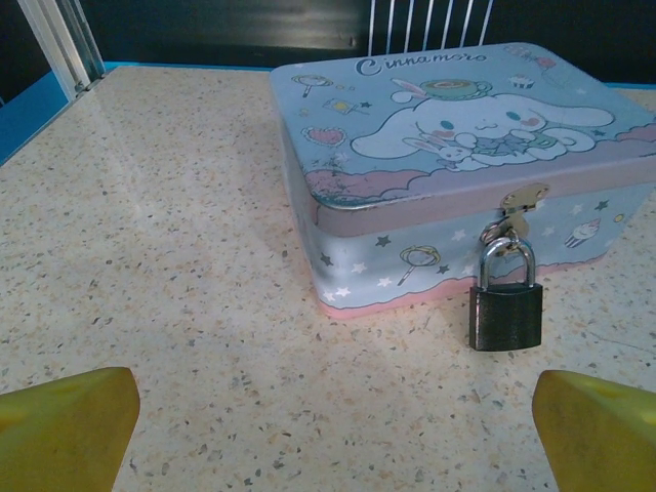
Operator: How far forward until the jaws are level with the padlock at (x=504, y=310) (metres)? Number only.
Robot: 0.077
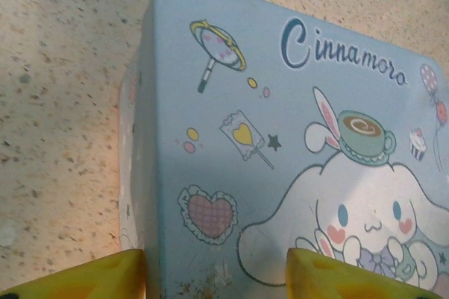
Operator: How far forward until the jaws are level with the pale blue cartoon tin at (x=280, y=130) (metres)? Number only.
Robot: 0.032
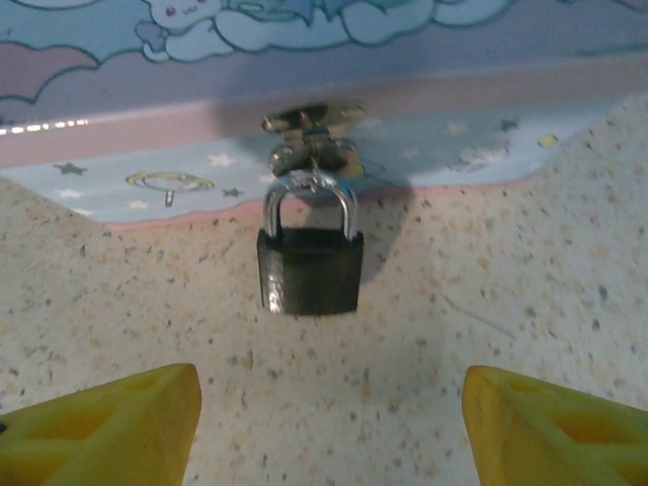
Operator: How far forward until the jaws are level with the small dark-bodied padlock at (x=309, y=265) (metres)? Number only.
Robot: 0.033
